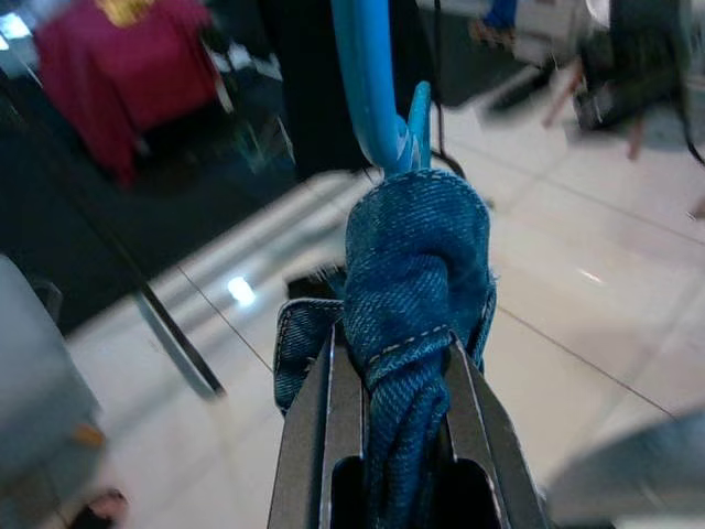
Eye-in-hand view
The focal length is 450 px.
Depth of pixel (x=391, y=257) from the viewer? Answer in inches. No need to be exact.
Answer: 3
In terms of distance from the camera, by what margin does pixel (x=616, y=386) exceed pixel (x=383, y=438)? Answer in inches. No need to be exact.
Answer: 36
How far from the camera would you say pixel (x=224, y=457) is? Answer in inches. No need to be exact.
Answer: 39
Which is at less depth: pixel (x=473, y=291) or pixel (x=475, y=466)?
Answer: pixel (x=475, y=466)
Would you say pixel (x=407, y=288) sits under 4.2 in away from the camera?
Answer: Yes
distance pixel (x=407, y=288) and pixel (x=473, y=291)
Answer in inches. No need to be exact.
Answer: 1
